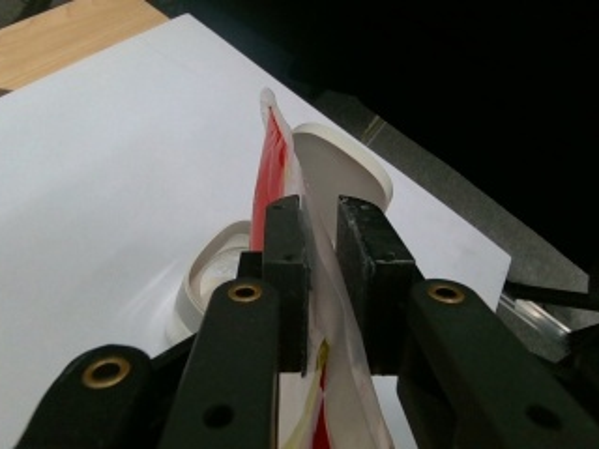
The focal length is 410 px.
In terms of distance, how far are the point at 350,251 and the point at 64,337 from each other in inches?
10.55

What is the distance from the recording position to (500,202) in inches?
48.77

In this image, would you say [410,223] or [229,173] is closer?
[229,173]

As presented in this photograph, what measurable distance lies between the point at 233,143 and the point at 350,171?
0.23 m

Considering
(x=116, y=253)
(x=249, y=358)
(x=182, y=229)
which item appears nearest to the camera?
(x=249, y=358)

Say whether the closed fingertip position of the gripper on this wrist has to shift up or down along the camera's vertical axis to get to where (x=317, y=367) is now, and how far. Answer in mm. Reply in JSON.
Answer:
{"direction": "down", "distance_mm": 29}

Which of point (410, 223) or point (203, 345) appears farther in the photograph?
point (410, 223)

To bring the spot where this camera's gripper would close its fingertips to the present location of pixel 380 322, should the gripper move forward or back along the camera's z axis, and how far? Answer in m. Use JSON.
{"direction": "back", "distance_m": 0.029}

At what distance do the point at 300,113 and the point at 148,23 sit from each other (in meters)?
0.22

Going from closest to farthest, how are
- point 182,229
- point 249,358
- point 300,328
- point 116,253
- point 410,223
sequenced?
point 249,358 < point 300,328 < point 116,253 < point 182,229 < point 410,223

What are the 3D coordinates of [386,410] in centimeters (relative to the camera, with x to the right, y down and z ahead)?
(7.2, 15.4, 33.9)

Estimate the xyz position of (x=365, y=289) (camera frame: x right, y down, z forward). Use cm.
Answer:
(1.3, 1.3, 8.1)

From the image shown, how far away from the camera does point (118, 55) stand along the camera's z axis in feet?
1.40

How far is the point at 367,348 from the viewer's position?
84 mm

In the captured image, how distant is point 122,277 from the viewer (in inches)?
12.37

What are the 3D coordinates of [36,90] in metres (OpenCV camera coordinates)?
(-0.248, -0.127, 0.369)

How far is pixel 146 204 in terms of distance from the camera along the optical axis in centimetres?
35.4

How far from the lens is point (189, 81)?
44.6 centimetres

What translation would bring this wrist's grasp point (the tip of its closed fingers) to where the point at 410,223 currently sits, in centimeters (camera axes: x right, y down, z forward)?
(11.9, -0.3, 34.6)

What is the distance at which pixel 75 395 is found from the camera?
54mm

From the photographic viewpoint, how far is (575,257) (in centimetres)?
127.7

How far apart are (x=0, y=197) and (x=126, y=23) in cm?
28.3

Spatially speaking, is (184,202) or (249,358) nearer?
(249,358)

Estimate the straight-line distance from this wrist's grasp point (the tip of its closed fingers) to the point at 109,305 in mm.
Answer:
247

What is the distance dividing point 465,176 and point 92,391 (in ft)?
4.41

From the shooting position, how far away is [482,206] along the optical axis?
145.0 centimetres

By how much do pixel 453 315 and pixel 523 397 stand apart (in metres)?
0.02
